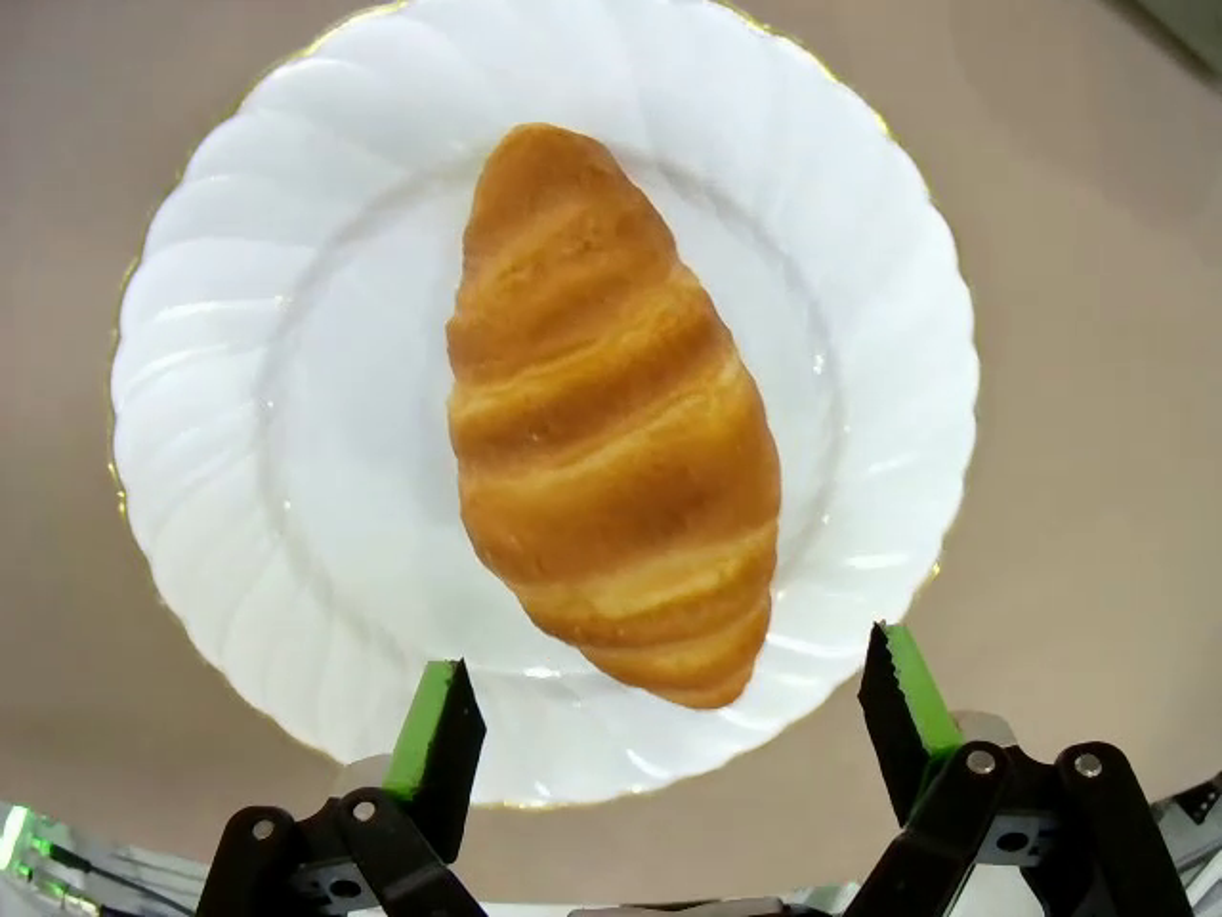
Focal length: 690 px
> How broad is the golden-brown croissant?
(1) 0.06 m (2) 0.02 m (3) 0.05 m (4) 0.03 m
1
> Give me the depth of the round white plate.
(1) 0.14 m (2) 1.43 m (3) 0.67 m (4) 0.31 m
1
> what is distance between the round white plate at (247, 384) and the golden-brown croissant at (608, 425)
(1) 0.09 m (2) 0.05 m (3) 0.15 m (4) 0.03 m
1
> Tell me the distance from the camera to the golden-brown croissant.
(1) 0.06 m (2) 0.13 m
2
